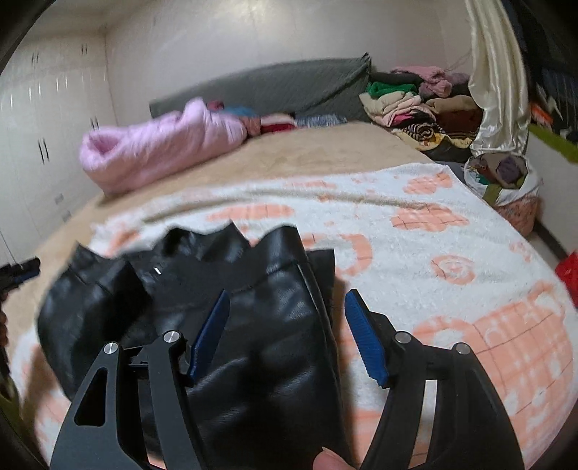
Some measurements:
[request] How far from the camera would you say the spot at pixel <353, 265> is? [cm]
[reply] The depth is 26.9 cm.
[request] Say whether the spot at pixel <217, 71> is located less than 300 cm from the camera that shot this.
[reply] yes
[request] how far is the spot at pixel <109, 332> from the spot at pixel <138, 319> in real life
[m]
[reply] About 0.046 m.
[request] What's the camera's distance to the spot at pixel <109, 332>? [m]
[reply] Somewhere near 0.173 m.
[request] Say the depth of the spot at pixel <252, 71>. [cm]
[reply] It's roughly 155.9 cm from the lens.
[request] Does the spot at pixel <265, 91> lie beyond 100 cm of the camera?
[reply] yes
